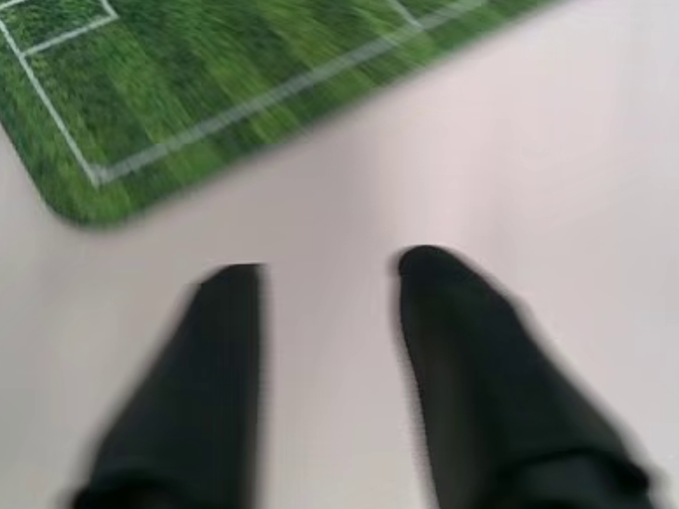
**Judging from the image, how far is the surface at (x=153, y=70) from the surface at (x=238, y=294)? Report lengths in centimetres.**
Roughly 13.1 centimetres in a straight line.

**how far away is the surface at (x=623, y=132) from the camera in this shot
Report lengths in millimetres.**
Estimated at 202 millimetres.

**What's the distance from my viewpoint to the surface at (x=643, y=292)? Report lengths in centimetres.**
Maybe 18.0 centimetres.

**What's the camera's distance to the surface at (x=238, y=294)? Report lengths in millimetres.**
Looks like 86 millimetres.

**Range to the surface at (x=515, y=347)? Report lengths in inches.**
The camera is 2.9 inches from the surface at (x=515, y=347).

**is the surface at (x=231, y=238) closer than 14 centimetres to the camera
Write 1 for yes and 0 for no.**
0

